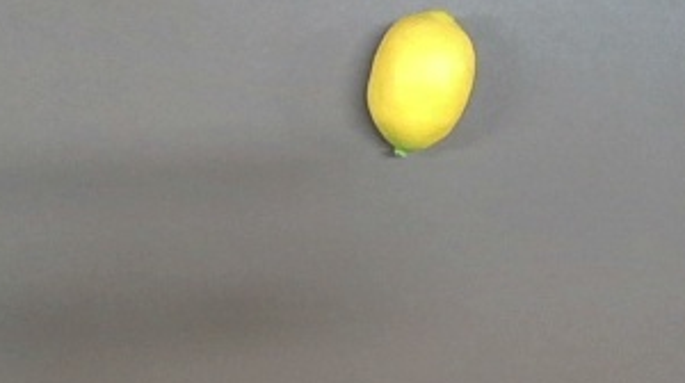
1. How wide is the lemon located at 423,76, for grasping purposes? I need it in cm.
Just about 6.4 cm.
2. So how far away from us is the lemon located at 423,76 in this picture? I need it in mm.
Estimated at 518 mm.
